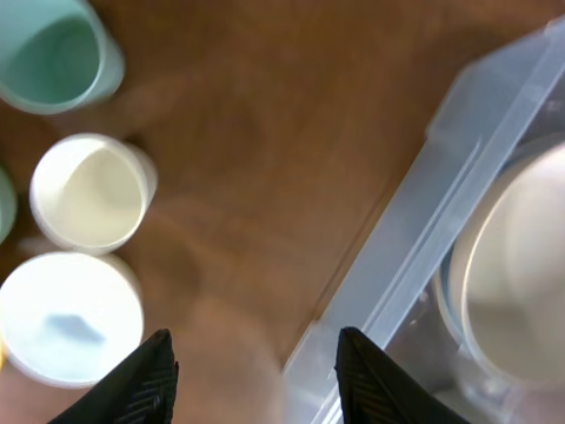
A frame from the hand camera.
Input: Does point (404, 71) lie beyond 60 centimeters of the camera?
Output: no
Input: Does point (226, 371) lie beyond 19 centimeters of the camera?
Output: yes
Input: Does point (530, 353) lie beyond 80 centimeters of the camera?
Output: no
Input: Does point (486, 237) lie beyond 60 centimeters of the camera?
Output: no
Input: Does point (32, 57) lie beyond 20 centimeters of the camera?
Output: yes
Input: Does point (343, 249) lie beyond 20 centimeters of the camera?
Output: yes
